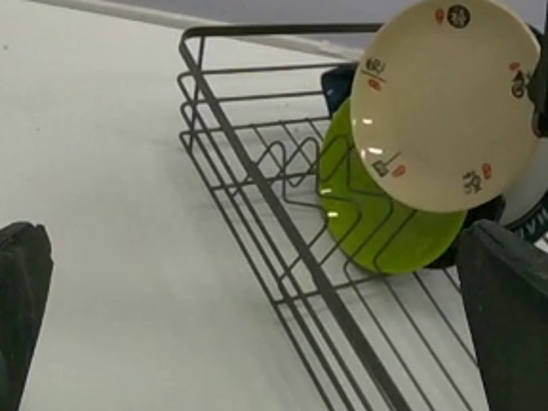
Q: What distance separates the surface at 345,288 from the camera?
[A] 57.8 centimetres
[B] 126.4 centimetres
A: A
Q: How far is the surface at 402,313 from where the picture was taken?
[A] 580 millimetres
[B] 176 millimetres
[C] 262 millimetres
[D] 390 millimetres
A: A
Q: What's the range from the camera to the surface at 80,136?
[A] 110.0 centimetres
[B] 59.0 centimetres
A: B
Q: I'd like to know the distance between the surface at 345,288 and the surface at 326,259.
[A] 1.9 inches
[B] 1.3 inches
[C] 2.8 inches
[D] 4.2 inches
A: B
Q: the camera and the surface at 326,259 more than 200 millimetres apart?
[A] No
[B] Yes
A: B
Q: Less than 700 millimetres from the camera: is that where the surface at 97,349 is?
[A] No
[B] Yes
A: B
